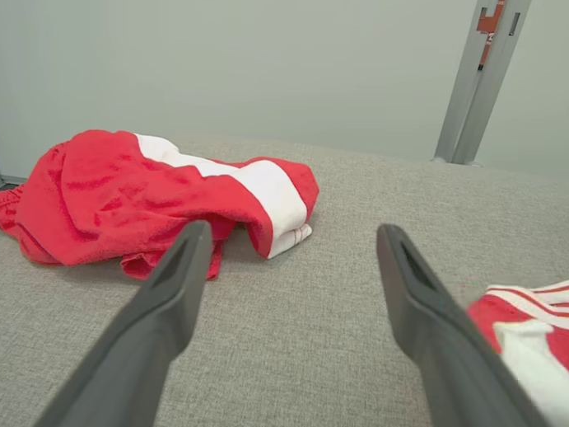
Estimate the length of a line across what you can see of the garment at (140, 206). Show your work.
True size ~ 23.0 cm
Edges: (17, 187), (309, 233)
Size in pixels = sqrt((309 - 17)**2 + (233 - 187)**2) = 296 px
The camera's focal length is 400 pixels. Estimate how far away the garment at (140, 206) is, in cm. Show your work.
Distance from the camera = focal length * true size / size in pixels = 400 * 23.0 / 296 = 31.1 cm
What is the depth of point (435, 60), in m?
0.677
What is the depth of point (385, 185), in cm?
38.7
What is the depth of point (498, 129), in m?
0.719
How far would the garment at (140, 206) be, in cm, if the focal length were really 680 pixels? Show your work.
Distance from the camera = focal length * true size / size in pixels = 680 * 23.0 / 296 = 52.8 cm
